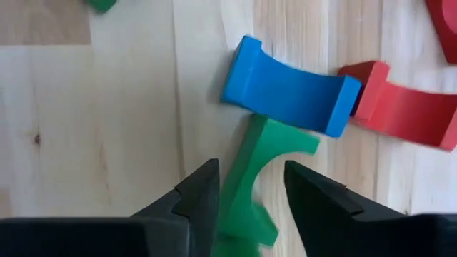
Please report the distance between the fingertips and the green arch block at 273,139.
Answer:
about 16 millimetres
